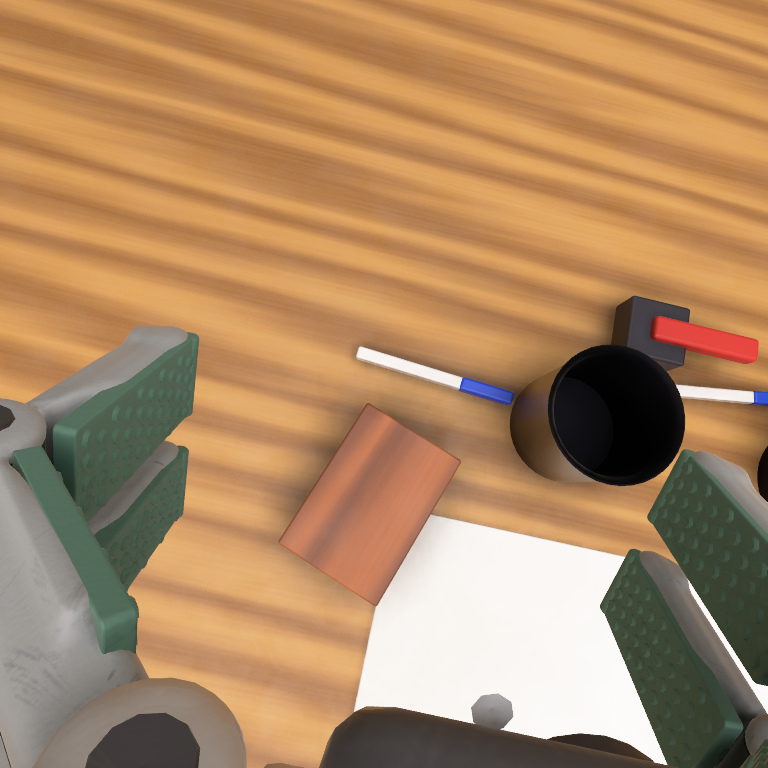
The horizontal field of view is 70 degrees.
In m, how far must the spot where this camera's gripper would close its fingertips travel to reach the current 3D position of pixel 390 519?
0.303

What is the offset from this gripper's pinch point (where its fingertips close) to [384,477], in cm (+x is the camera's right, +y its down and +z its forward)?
(-0.8, 5.0, 29.8)

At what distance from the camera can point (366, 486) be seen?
42.9 centimetres

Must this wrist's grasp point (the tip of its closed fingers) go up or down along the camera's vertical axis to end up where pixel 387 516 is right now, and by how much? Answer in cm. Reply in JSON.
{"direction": "down", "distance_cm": 8.0}

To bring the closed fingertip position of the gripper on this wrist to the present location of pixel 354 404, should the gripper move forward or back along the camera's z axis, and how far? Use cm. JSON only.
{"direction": "forward", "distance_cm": 35.7}

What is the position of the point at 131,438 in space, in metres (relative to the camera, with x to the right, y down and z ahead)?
(-0.045, 0.010, 0.098)

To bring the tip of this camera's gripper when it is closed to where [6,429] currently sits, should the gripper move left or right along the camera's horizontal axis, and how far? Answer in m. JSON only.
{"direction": "left", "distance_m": 0.060}

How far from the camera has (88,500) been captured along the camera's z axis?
8.8cm

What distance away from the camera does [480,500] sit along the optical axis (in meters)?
0.484

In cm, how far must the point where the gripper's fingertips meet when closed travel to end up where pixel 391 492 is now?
30.2

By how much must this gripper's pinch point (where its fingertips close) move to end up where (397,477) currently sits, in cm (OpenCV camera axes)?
(0.2, 5.0, 29.8)

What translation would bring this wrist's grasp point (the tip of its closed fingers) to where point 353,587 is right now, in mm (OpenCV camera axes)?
(-31, 131, 280)

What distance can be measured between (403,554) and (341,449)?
9.4 centimetres

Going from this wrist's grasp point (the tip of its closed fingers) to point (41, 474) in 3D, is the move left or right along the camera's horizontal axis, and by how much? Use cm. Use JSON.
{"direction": "left", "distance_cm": 5.2}

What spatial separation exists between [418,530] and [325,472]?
86 millimetres

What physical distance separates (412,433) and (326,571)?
0.125 metres

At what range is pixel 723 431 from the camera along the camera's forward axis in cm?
51.5

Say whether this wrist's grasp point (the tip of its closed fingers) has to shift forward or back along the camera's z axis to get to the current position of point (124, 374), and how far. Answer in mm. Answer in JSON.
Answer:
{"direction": "back", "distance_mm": 37}

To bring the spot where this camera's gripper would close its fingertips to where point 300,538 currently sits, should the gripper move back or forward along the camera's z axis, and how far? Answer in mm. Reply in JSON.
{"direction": "forward", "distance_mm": 285}

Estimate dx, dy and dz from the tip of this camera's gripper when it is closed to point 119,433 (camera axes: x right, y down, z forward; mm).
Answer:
(-53, -15, -41)
